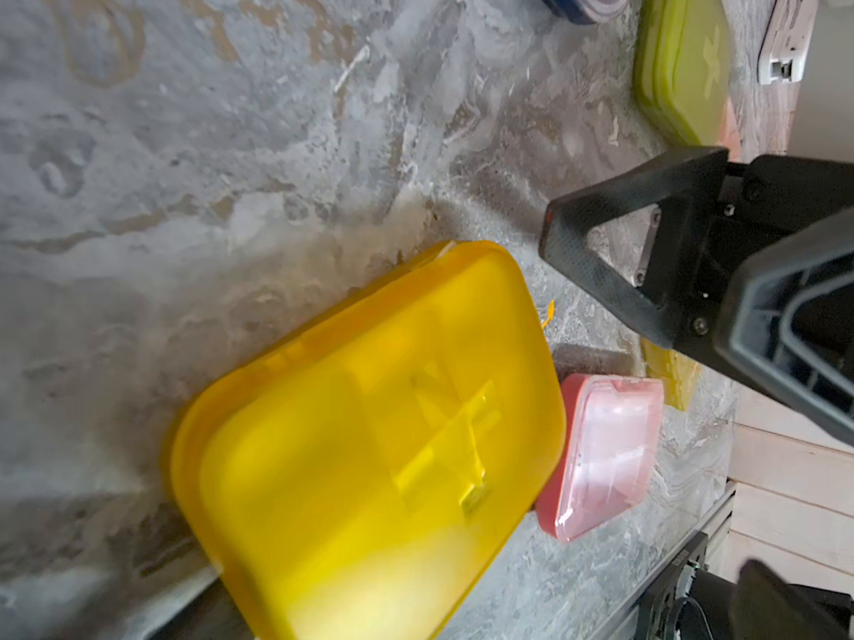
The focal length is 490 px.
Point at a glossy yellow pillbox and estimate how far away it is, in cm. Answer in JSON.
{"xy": [362, 463], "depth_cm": 9.7}
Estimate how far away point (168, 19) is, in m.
0.085
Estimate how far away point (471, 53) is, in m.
0.146
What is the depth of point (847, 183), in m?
0.130
